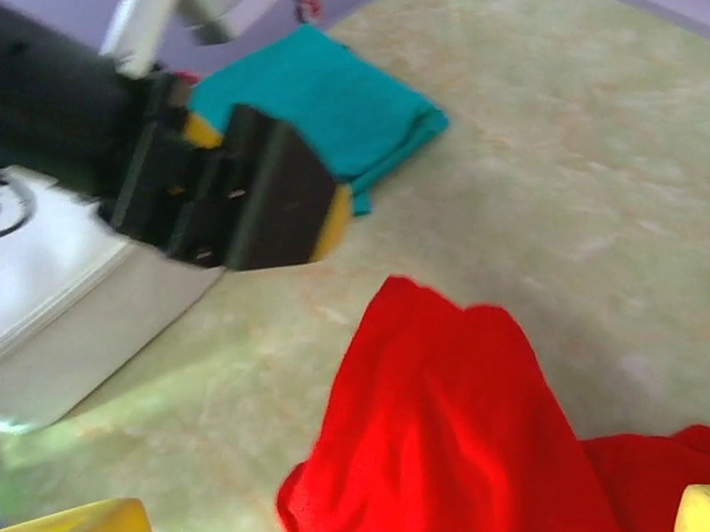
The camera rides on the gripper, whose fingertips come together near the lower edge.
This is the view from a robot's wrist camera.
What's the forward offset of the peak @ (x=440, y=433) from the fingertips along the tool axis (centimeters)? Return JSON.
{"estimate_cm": 13.9}

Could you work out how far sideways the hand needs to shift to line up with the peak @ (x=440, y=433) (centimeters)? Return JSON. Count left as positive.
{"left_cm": -1.6}

